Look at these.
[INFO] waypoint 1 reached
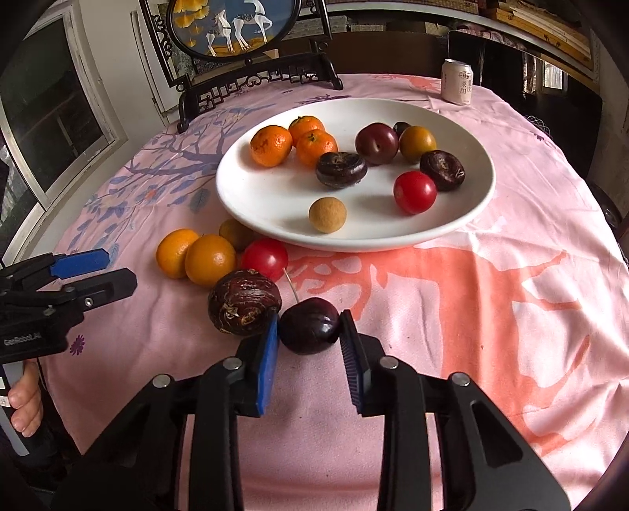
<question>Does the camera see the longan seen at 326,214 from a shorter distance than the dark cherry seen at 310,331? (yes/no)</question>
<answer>No.</answer>
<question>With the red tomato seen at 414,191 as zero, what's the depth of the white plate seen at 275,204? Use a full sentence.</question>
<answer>Subtracting the depth of the red tomato seen at 414,191 from that of the white plate seen at 275,204 gives 0.047 metres.</answer>
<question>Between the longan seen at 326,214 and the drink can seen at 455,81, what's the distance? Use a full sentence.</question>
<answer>The longan seen at 326,214 and the drink can seen at 455,81 are 0.414 metres apart.</answer>
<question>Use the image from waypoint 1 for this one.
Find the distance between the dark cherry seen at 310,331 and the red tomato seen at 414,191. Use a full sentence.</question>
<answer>The distance separating the dark cherry seen at 310,331 and the red tomato seen at 414,191 is roughly 0.112 metres.</answer>
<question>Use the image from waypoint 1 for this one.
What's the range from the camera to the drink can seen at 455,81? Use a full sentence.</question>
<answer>The drink can seen at 455,81 is at a depth of 0.295 metres.</answer>
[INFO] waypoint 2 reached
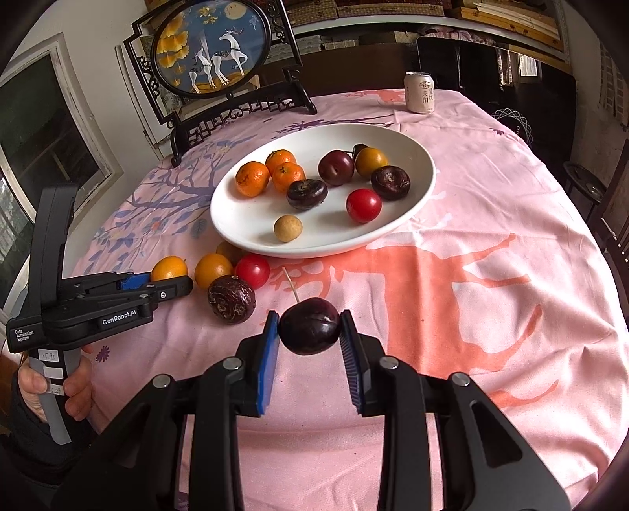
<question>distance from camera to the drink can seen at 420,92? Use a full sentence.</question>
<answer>The drink can seen at 420,92 lies at roughly 0.365 metres from the camera.</answer>
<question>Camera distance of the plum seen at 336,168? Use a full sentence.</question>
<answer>From where the picture was taken, the plum seen at 336,168 is about 0.244 metres away.</answer>
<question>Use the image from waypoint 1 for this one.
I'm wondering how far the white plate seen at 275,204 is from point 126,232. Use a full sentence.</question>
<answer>The distance from point 126,232 to the white plate seen at 275,204 is 0.197 metres.</answer>
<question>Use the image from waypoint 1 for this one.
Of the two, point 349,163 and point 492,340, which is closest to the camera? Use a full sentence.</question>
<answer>Of point 349,163 and point 492,340, the shallower in depth is point 492,340.</answer>
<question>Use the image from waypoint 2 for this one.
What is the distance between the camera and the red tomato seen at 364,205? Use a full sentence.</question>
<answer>The distance from the camera to the red tomato seen at 364,205 is 0.200 metres.</answer>
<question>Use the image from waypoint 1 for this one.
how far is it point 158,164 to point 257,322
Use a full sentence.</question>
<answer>The 3D distance between point 158,164 and point 257,322 comes to 0.396 metres.</answer>
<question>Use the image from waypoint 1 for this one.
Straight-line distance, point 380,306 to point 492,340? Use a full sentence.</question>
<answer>The estimated distance from point 492,340 to point 380,306 is 0.074 metres.</answer>
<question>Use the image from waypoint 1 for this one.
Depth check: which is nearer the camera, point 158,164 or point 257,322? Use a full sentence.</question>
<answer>Looking at point 158,164 and point 257,322, what sits nearer the lens is point 257,322.</answer>
